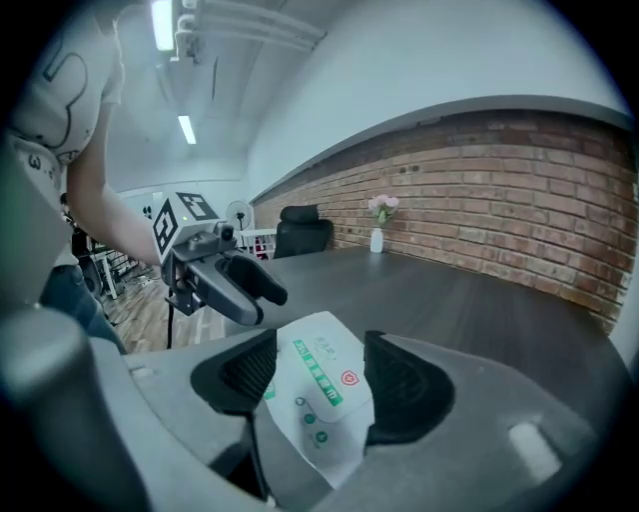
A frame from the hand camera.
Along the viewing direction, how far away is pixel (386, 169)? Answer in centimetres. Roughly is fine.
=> I'd estimate 77 centimetres.
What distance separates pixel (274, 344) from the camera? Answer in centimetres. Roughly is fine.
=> Roughly 9 centimetres.
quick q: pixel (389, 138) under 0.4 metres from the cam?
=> No.
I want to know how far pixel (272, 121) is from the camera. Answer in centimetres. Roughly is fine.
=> About 186 centimetres from the camera.
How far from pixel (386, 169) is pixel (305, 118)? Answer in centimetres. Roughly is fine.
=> Close to 104 centimetres.
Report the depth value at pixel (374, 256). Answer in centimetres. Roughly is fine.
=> It's 74 centimetres away.
